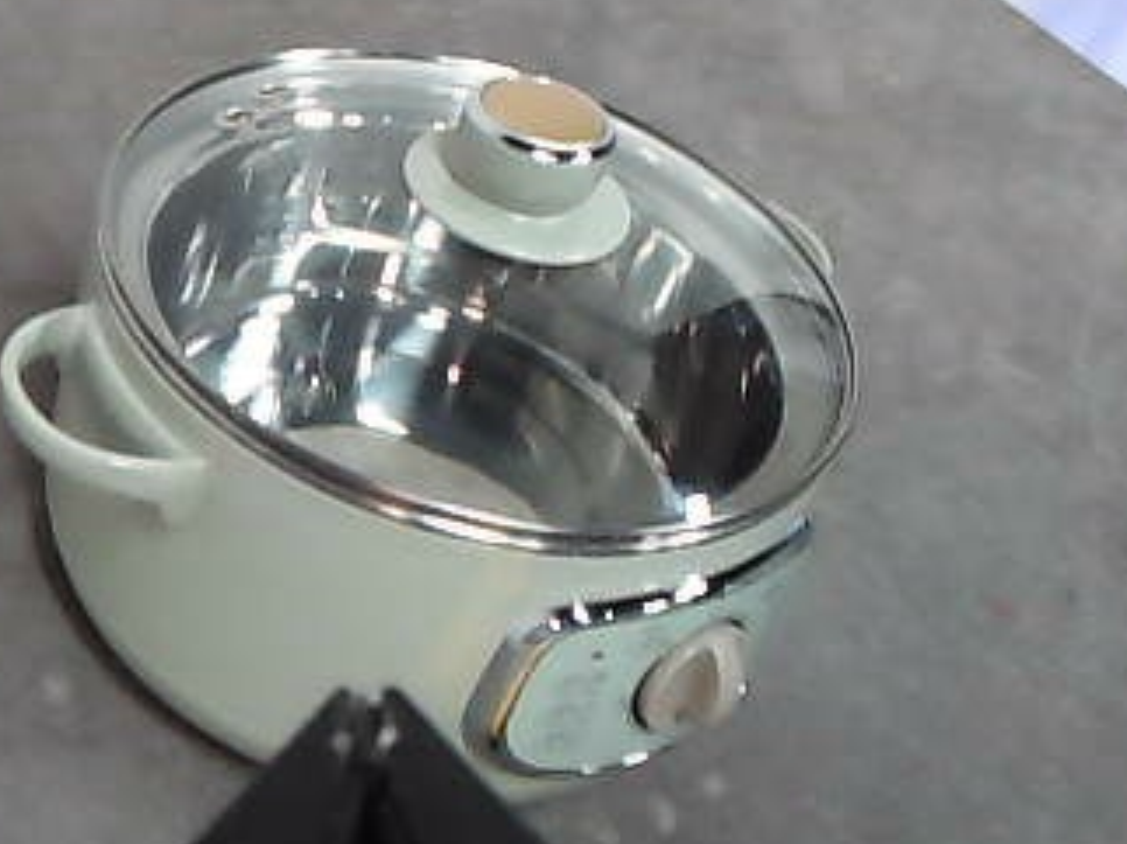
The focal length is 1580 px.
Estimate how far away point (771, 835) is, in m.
0.53
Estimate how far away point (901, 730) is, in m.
0.57
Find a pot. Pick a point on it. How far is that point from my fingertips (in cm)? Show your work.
Where the fingertips would meet: pixel (364, 743), depth ≈ 13.3 cm
Pot: pixel (453, 400), depth ≈ 59.2 cm
Ahead = object depth - fingertip depth = 59.2 - 13.3 = 45.9 cm
Right of the fingertips ≈ 3.3 cm
Down from the fingertips ≈ -3.5 cm
Distance = √(ahead² + right² + down²) = √(45.9² + 3.3² + (-3.5)²) = 46.2 cm
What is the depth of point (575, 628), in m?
0.42
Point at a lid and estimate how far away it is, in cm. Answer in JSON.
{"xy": [351, 306], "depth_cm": 57.1}
